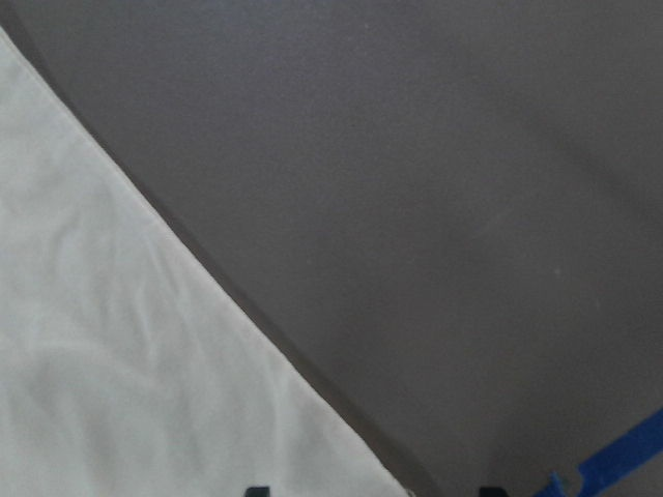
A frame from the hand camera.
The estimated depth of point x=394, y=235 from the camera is 0.16 m.
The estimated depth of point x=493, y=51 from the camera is 0.16 m.
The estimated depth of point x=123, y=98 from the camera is 0.18 m.
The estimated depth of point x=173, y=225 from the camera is 0.17 m.
